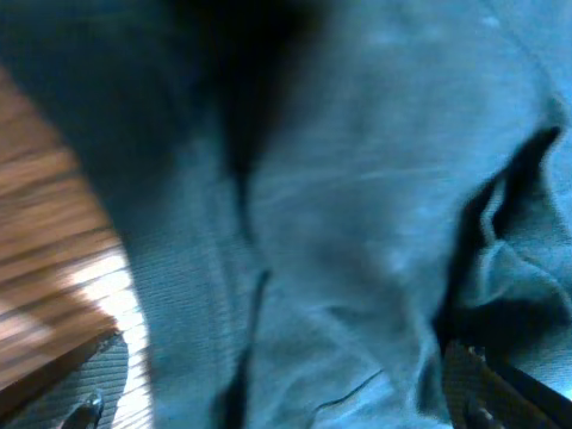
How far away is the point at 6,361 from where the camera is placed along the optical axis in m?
0.085

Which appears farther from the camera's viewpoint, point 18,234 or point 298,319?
point 298,319

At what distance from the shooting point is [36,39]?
0.213ft

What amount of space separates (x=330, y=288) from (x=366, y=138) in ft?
0.143

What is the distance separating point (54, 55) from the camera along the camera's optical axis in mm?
67

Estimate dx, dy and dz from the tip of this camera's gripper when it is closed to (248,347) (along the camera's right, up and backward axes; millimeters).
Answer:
(-10, -4, -14)

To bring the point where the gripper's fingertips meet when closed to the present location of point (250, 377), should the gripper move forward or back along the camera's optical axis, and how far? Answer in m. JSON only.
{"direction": "forward", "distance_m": 0.019}

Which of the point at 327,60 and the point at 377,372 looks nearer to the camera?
the point at 327,60

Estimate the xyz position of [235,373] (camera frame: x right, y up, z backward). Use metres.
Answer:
(-0.015, -0.046, -0.111)

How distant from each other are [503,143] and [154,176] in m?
0.096

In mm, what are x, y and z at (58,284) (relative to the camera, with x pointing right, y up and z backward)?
(-49, -15, -83)

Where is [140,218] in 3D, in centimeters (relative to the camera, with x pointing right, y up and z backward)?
(-3.2, -0.1, -8.4)

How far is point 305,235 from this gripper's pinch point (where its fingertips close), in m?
0.030

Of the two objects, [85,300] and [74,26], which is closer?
[74,26]

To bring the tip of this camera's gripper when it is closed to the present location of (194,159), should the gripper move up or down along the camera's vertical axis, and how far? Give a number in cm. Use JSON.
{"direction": "up", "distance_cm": 4.6}

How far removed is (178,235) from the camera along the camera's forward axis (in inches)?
3.48

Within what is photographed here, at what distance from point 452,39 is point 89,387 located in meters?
0.113

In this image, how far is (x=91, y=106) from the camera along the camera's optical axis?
0.072 metres

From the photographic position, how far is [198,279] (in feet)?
0.312

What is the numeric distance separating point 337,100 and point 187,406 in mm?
94

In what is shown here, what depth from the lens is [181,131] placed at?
8.0 cm

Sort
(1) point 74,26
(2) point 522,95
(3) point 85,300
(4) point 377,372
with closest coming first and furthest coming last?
(1) point 74,26 → (3) point 85,300 → (2) point 522,95 → (4) point 377,372

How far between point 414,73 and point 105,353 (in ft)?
0.316

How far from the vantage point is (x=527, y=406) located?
6.3 centimetres

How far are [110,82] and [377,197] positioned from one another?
68 millimetres

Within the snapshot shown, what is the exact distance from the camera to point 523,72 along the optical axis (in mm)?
106

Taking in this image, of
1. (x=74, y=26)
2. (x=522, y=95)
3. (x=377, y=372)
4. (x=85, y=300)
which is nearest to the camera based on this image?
(x=74, y=26)
